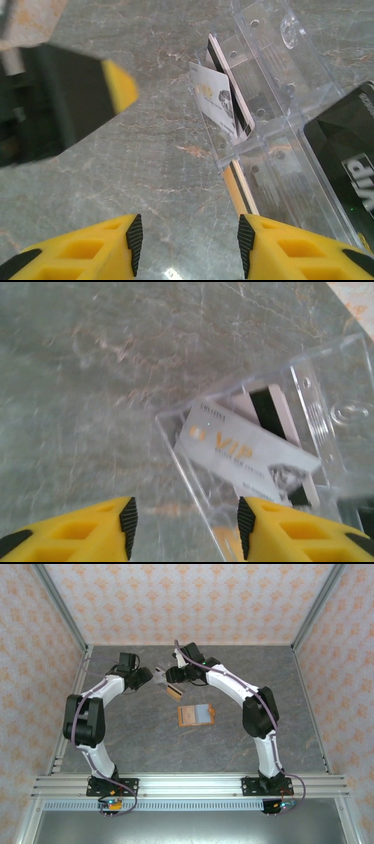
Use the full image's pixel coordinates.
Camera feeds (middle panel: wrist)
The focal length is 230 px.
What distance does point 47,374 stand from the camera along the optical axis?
141mm

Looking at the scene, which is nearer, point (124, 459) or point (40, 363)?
point (40, 363)

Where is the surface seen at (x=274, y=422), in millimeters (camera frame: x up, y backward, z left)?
(0, -143, -56)

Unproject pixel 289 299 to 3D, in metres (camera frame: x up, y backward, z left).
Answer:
(0.136, -0.253, -0.118)

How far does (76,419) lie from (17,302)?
0.076 meters

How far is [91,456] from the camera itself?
0.153 metres

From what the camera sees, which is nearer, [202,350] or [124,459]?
[124,459]

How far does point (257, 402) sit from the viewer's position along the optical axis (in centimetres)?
14.4

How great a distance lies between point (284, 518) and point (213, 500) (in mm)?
136

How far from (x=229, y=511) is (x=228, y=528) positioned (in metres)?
0.015

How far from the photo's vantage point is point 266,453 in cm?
14.7

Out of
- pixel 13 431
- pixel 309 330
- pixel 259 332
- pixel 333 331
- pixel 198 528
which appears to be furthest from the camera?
pixel 333 331

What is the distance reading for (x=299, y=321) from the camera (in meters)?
0.261

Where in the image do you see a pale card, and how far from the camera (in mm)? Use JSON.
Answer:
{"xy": [270, 411], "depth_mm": 142}

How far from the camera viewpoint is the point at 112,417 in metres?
0.160

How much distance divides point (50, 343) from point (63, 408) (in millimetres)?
41

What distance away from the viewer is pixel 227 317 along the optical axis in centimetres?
20.9

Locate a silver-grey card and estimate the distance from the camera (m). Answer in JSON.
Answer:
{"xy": [245, 451], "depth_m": 0.152}

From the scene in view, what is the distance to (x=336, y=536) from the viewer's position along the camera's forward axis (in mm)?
60
